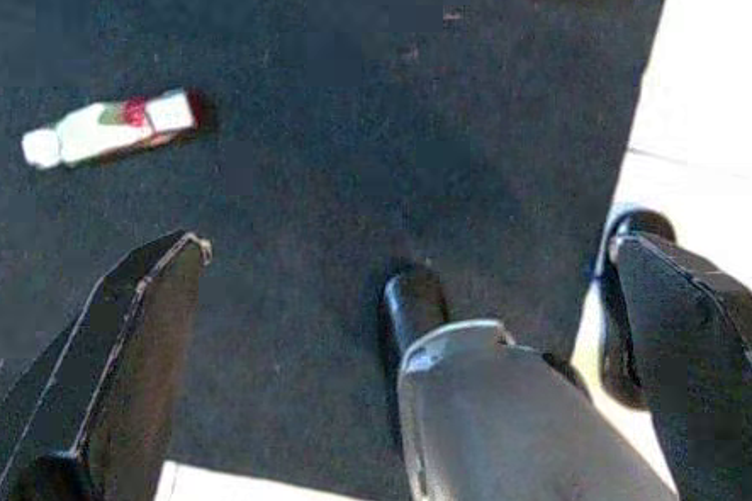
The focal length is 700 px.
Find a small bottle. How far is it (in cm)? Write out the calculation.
Position in the image: (106, 126)
Opposite edges: (23, 148), (192, 108)
Apparent size = sqrt((192 - 23)^2 + (148 - 108)^2) = 174 px
Physical size ≈ 16.2 cm
Distance = focal length * physical size / apparent size = 700 * 16.2 / 174 = 65.2 cm
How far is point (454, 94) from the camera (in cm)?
65.7
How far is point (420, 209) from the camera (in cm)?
66.1
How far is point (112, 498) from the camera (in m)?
0.072
